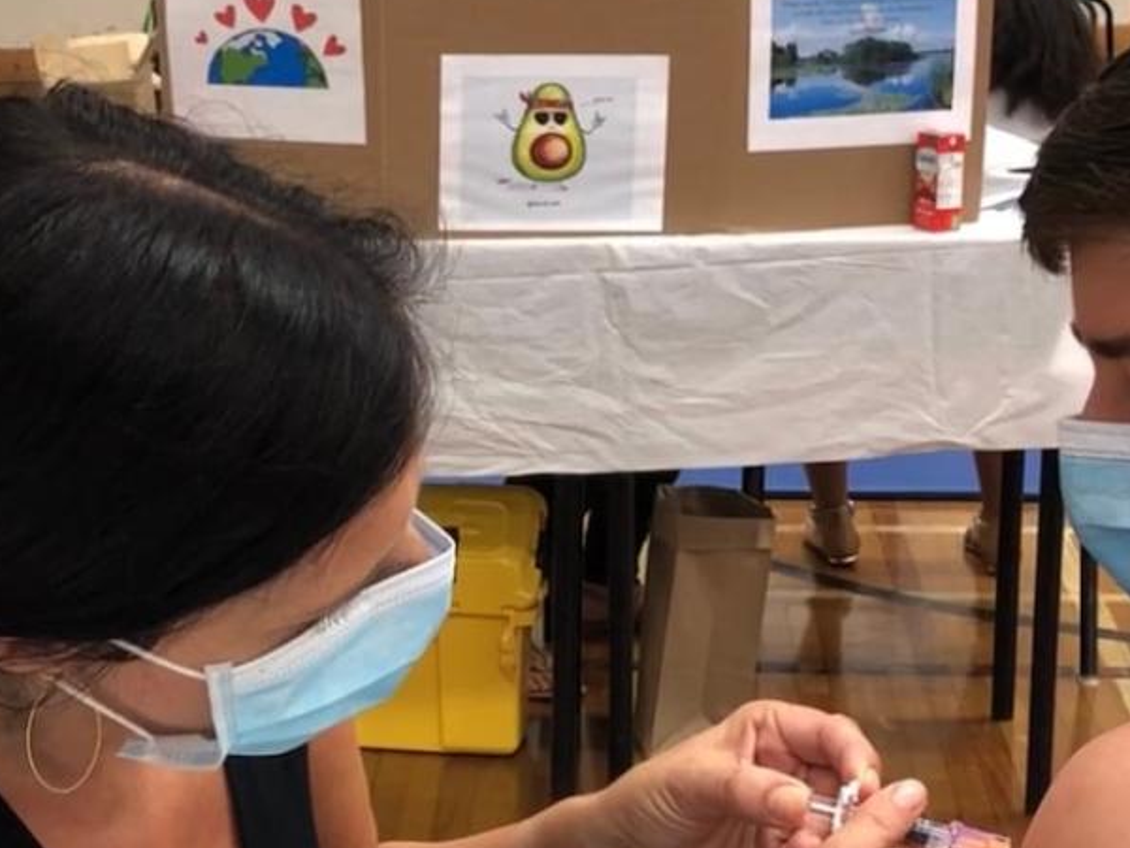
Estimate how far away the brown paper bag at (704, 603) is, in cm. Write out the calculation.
Edges: (707, 485), (679, 741)
Actual size: about 38.7 cm
Size in the image = sqrt((707 - 679)^2 + (741 - 485)^2) = 258 px
Focal length: about 2040 px
Depth = focal length * actual size / size in the image = 2040 * 38.7 / 258 = 306.0 cm
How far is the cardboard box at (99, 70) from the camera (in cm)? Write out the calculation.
Edges: (36, 74), (158, 75)
Actual size: about 29.9 cm
Size in the image = sqrt((158 - 36)^2 + (75 - 74)^2) = 122 px
Depth = focal length * actual size / size in the image = 2040 * 29.9 / 122 = 500.0 cm
